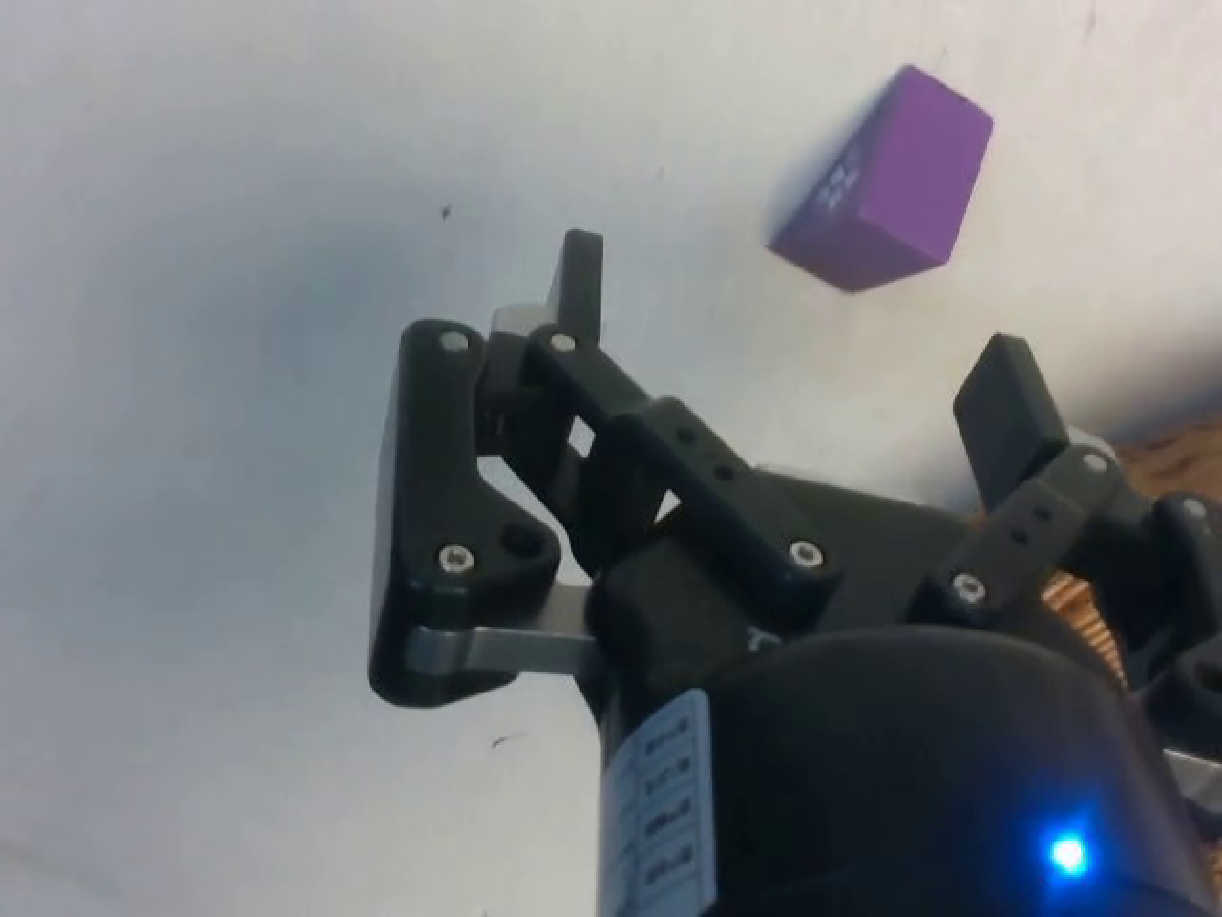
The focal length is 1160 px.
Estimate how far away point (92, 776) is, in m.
0.470
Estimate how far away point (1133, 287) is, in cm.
32.8
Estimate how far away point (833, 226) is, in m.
0.292
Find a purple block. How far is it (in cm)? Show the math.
Position in the image: (881, 220)
Edge pixels: (834, 284), (971, 102)
Span in the image = sqrt((971 - 834)**2 + (284 - 102)**2) = 228 px
Actual span ~ 5.7 cm
Distance from the camera = focal length * actual span / span in the image = 1160 * 5.7 / 228 = 29.0 cm
